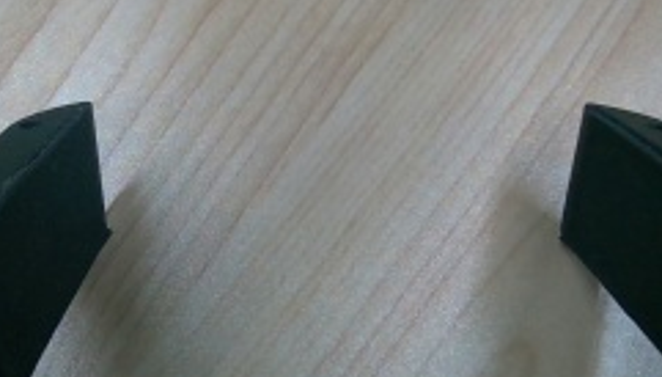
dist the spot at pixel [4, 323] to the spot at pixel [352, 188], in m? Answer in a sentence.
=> A straight line from the spot at pixel [4, 323] to the spot at pixel [352, 188] would be 0.060 m long.
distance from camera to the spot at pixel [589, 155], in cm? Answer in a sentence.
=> From where the picture was taken, the spot at pixel [589, 155] is about 8.8 cm away.
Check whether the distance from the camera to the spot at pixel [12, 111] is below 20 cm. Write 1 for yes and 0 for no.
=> 1
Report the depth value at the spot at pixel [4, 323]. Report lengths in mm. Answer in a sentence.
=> The range from the camera to the spot at pixel [4, 323] is 65 mm.
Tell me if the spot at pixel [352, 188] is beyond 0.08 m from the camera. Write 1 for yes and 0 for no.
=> 1
